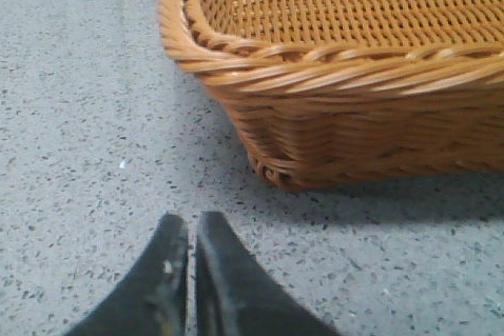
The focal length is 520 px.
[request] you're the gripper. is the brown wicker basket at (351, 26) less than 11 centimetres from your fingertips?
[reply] no
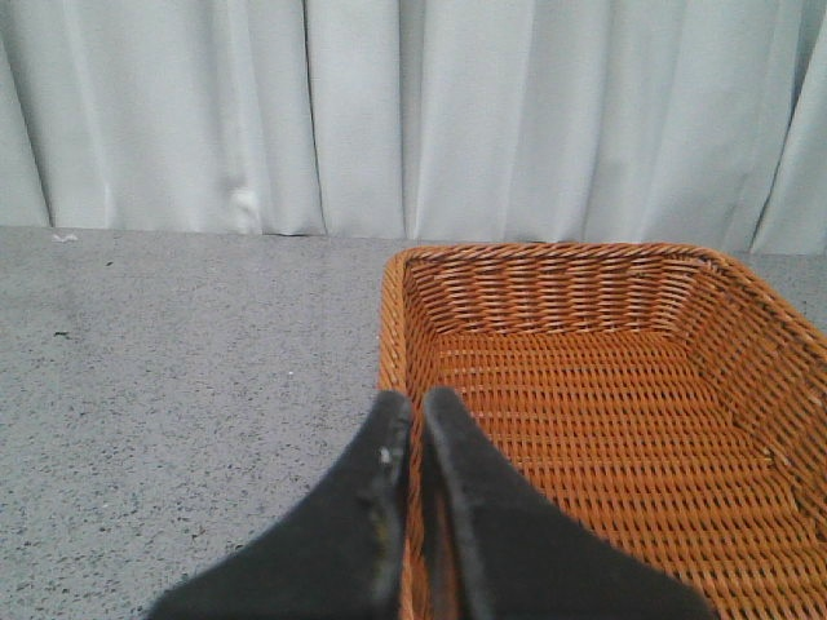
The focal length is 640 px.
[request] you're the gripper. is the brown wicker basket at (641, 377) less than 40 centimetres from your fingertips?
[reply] yes
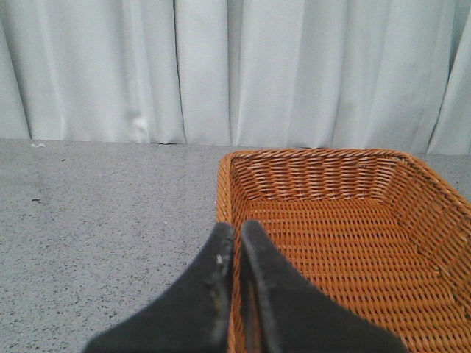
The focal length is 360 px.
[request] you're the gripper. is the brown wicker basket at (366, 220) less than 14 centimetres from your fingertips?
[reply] no
